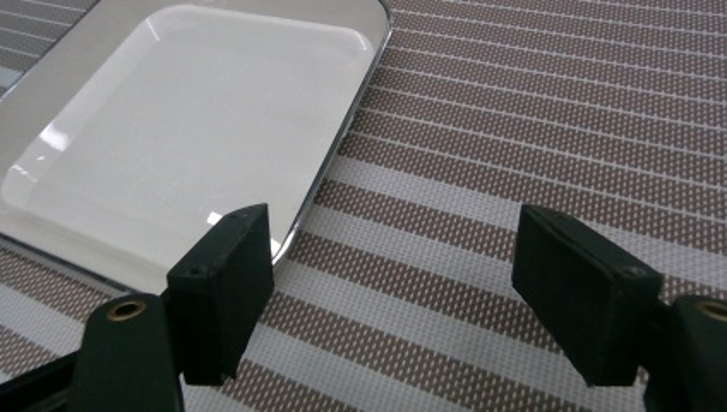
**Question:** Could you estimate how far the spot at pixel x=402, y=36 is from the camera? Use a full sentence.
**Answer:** The distance between the lens and the spot at pixel x=402, y=36 is 0.175 m.

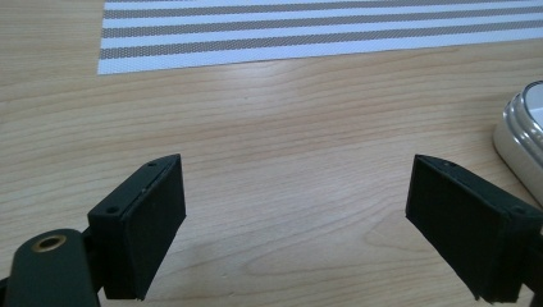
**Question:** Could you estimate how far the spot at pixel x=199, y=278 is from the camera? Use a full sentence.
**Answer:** The distance between the lens and the spot at pixel x=199, y=278 is 0.118 m.

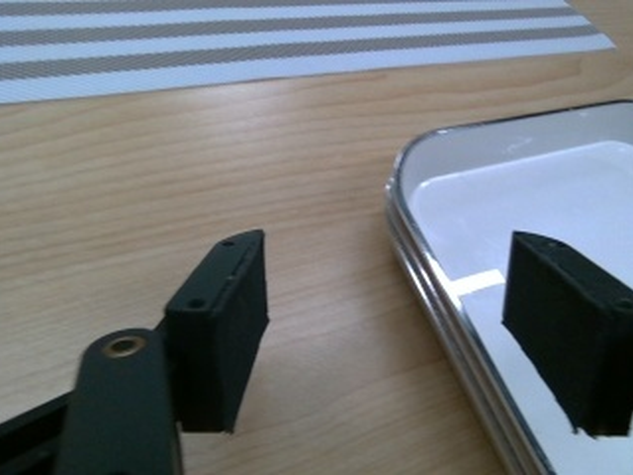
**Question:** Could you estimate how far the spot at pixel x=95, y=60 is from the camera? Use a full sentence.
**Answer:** The distance between the lens and the spot at pixel x=95, y=60 is 0.195 m.

